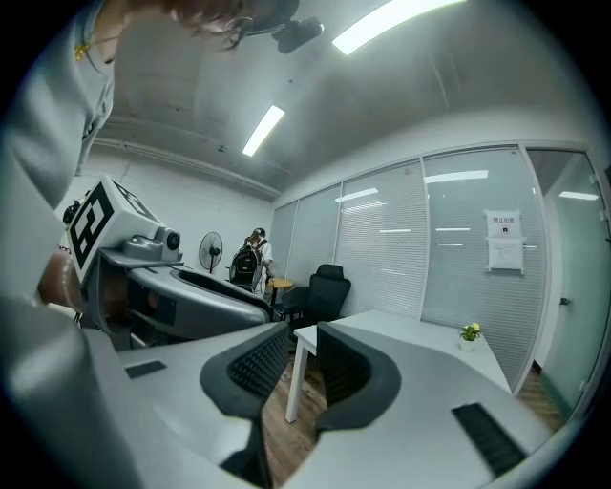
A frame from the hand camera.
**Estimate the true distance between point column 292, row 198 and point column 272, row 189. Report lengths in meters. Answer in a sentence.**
The distance of point column 292, row 198 from point column 272, row 189 is about 0.49 m.

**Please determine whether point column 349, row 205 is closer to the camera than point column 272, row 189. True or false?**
True.

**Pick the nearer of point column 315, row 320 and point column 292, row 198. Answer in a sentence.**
For point column 315, row 320 versus point column 292, row 198, closer to the camera is point column 315, row 320.

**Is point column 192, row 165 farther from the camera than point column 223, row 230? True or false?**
False.

